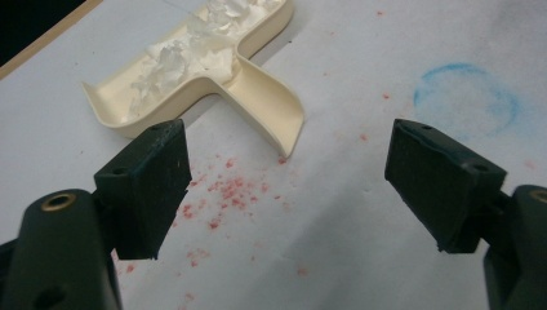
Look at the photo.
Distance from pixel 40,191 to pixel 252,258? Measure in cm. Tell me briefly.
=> The straight-line distance between pixel 252,258 and pixel 40,191 is 17.6 cm.
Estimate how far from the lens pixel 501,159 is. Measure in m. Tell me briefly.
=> Measured from the camera, pixel 501,159 is 0.125 m away.
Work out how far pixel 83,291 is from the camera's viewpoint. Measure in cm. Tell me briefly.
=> Pixel 83,291 has a depth from the camera of 4.8 cm.
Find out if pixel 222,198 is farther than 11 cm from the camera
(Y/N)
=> Y.
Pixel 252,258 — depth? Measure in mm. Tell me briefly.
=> The distance from the camera to pixel 252,258 is 136 mm.
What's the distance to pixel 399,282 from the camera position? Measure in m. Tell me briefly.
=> The camera sees pixel 399,282 at a depth of 0.114 m.
